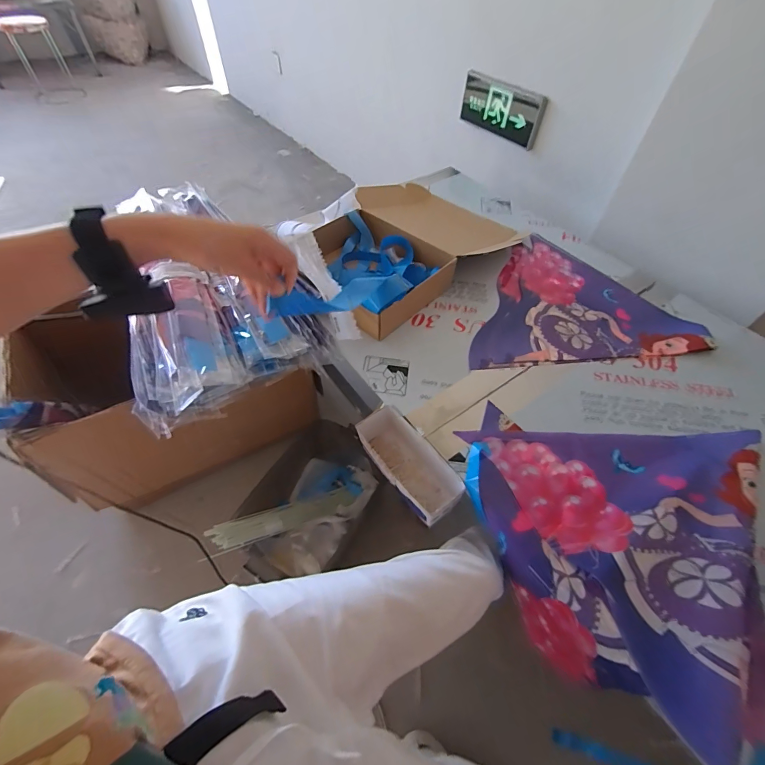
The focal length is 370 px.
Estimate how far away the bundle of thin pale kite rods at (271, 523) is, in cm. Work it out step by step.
Opposite edges: (210, 541), (356, 497)
True span: about 37.0 cm
Span in pixels = sqrt((356 - 210)^2 + (541 - 497)^2) = 152 px
Depth = focal length * true span / span in pixels = 370 * 37.0 / 152 = 90.1 cm
